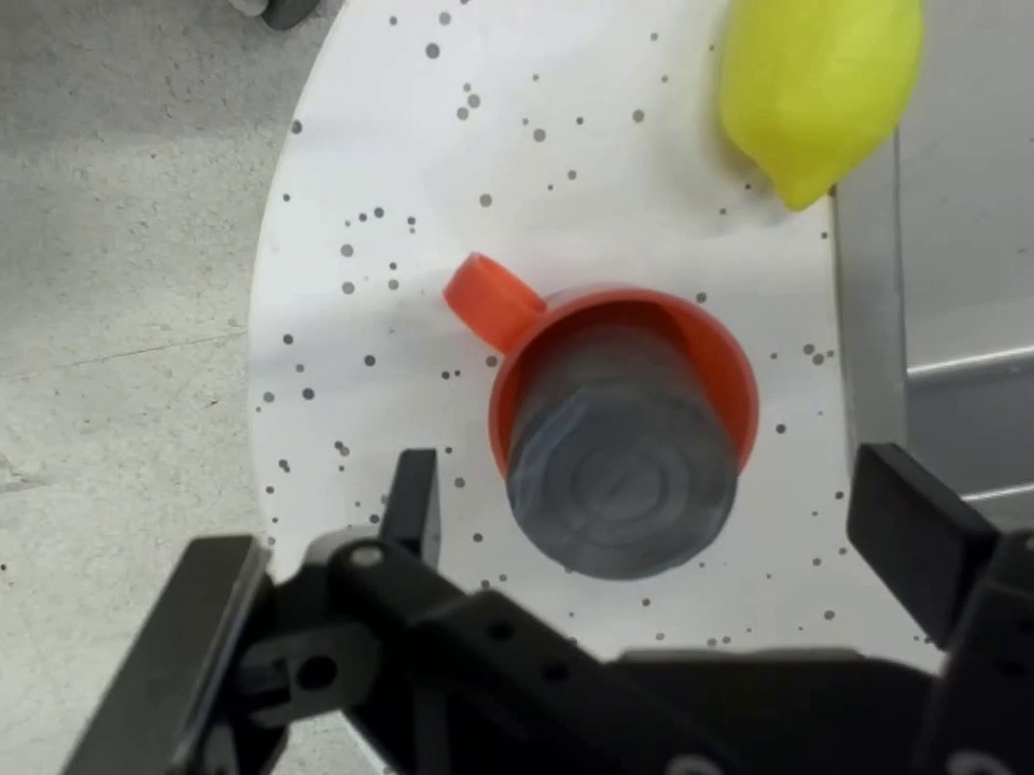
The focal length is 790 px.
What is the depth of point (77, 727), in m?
0.967
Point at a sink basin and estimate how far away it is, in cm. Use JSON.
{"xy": [871, 323], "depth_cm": 20.4}
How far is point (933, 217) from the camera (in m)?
0.260
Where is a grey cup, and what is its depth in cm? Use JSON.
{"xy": [618, 480], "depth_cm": 14.4}
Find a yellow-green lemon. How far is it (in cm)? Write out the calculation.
Position in the image: (813, 90)
Edge pixels: (714, 106), (906, 106)
Apparent span = 906 - 714 = 192 px
Actual span ≈ 3.8 cm
Distance = focal length · actual span / apparent span = 790 · 3.8 / 192 = 15.6 cm
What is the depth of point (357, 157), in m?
0.194
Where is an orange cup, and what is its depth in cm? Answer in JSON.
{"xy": [726, 361], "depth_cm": 16.9}
